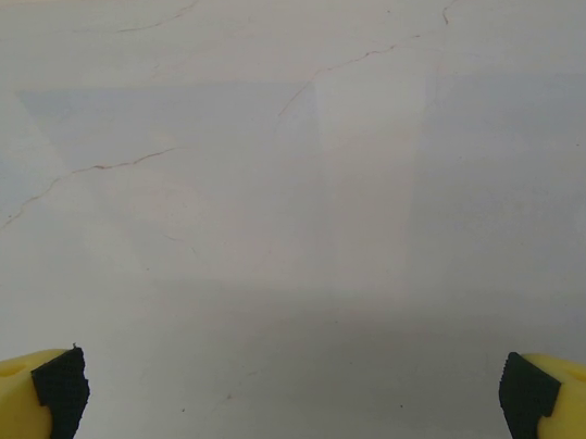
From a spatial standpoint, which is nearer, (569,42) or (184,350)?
(184,350)

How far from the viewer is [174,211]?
8.73 inches

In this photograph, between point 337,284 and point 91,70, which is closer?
point 337,284

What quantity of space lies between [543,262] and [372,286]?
7.1 cm

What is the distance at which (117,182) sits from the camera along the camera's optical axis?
0.24 metres

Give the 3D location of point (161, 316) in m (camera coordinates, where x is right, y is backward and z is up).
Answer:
(-0.057, -0.184, -0.042)

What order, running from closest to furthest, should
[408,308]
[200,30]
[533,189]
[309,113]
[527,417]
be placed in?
[527,417] → [408,308] → [533,189] → [309,113] → [200,30]

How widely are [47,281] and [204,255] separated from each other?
0.08 metres

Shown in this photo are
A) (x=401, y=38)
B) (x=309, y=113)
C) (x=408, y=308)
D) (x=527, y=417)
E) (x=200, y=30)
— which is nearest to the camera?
(x=527, y=417)

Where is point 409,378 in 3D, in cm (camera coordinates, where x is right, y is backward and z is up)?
(4.2, -15.5, -5.8)

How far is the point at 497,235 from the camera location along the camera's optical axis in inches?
7.39

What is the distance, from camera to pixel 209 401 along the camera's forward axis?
0.520 ft

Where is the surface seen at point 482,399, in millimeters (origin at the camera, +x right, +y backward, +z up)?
(66, -148, -62)

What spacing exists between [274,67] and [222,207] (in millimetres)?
125

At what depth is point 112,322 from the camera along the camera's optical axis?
0.608 feet

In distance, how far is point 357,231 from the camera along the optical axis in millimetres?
199

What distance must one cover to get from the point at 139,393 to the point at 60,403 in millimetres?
85

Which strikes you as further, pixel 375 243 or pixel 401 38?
pixel 401 38

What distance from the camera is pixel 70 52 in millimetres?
350

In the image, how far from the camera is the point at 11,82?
33.3 cm

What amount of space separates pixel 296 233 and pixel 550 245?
0.361 feet

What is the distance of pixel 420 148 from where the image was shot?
227mm

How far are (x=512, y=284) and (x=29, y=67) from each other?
0.38 meters
